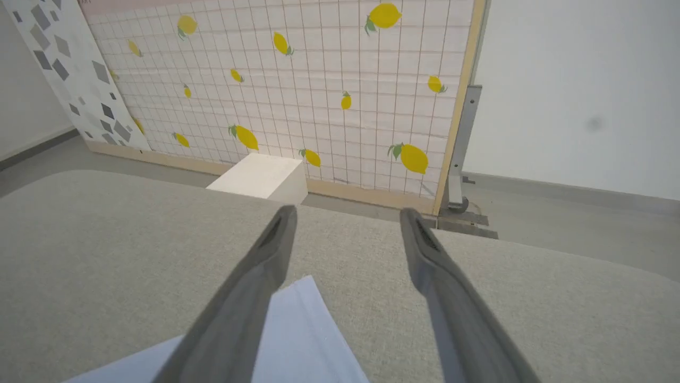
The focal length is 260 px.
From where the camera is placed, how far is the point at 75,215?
37.1 centimetres

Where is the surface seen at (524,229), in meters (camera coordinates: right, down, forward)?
(0.593, 0.127, 0.839)

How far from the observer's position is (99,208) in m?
0.383

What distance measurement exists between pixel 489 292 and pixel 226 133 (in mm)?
977

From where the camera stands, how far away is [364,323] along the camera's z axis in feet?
0.755

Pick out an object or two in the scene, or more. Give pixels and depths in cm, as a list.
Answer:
- plain white wall (574, 79): 70.1 cm
- wood-framed grid panel (318, 79): 74.2 cm
- cloth-covered bench (79, 240): 32.3 cm

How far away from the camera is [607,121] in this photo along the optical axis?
72.6 centimetres

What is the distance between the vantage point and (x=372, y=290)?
0.258 m

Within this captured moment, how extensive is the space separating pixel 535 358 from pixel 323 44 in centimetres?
73.3

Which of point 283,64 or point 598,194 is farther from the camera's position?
point 598,194

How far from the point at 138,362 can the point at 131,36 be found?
3.556 feet

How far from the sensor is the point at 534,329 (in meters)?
0.222

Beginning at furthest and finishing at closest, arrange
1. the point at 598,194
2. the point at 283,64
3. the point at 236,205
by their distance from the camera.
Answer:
the point at 598,194, the point at 283,64, the point at 236,205

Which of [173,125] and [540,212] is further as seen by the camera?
[173,125]

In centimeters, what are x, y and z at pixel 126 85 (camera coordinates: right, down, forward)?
(-84.8, -41.2, 100.3)

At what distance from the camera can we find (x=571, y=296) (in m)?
0.250

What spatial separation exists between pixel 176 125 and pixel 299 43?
658mm

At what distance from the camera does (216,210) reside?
369mm
